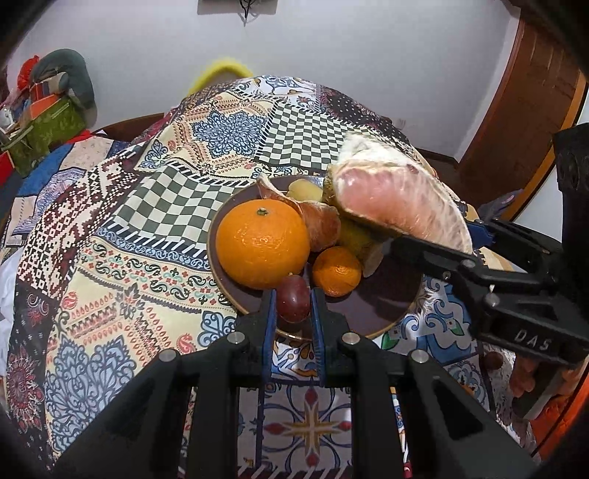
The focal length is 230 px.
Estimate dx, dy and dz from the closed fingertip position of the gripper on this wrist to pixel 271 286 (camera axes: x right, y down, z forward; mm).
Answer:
(-15, -3, 14)

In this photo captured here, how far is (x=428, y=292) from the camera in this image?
0.179 m

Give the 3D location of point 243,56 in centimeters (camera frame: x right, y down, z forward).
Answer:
(-27.8, -97.9, 91.1)

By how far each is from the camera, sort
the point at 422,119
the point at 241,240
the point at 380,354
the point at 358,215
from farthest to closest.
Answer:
the point at 422,119 > the point at 241,240 > the point at 358,215 > the point at 380,354

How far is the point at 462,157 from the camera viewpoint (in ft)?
5.339

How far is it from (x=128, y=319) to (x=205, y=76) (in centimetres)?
131.8

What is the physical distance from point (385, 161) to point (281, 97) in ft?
1.251

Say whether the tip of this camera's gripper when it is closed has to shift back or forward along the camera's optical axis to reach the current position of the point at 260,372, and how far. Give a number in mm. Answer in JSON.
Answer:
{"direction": "back", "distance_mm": 65}

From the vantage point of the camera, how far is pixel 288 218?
14.8 cm

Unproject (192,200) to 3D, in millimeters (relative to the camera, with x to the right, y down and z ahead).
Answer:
(-106, -38, 215)

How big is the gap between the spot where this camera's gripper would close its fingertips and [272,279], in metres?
0.019

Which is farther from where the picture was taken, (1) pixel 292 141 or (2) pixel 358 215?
(1) pixel 292 141

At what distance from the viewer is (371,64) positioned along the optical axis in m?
1.034

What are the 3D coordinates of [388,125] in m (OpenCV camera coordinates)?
(0.235, -0.280, 0.483)

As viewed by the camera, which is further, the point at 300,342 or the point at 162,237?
the point at 162,237

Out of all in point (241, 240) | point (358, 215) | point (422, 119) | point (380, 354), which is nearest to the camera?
point (380, 354)

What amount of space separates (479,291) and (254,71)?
1.363m

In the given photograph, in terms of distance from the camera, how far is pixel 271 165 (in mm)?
289

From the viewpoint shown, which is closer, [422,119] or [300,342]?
[300,342]

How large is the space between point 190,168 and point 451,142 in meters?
2.256

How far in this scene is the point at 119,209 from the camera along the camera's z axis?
0.534 feet

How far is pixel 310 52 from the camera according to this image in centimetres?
95.1

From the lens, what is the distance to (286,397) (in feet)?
0.380

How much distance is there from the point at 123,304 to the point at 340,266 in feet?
0.531

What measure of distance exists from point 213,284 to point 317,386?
10.4cm

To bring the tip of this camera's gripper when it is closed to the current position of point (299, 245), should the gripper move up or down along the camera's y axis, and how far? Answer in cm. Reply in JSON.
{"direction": "up", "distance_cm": 2.9}

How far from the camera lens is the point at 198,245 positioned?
0.178 m
